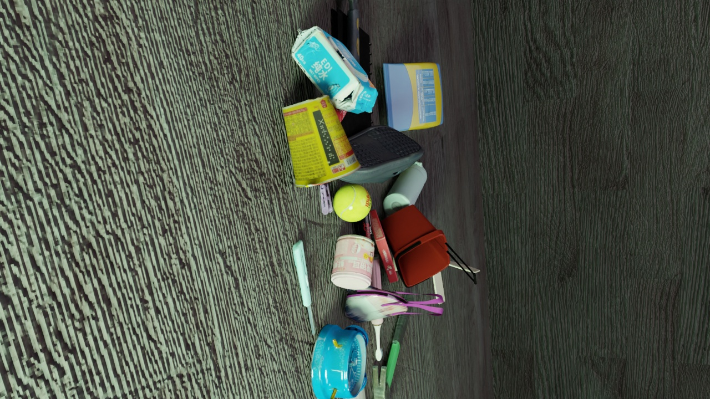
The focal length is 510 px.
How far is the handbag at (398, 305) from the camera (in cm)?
91.4
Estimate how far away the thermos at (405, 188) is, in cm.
121.3
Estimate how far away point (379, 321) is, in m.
1.024
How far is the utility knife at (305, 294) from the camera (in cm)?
75.2
